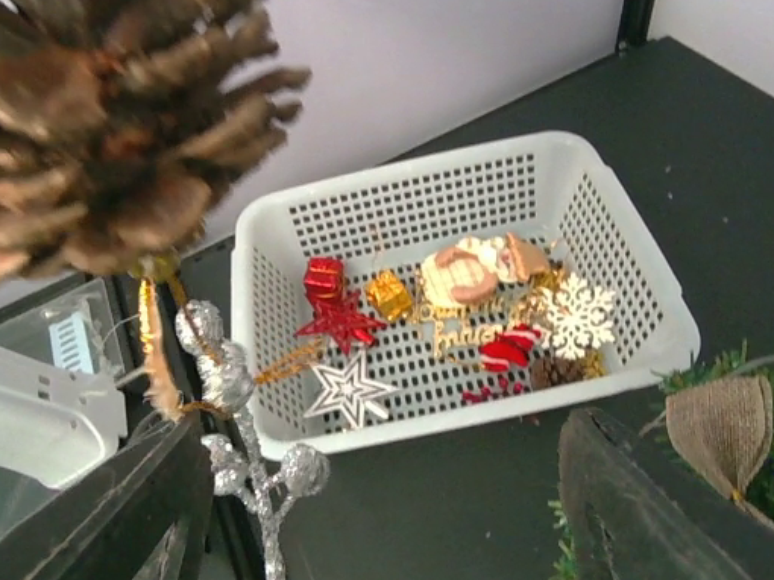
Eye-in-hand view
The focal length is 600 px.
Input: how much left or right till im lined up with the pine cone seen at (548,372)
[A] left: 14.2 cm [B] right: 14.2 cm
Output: B
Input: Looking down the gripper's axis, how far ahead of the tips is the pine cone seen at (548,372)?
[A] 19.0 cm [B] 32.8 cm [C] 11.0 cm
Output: B
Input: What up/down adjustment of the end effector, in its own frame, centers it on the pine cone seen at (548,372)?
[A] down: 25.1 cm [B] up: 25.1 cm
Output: A
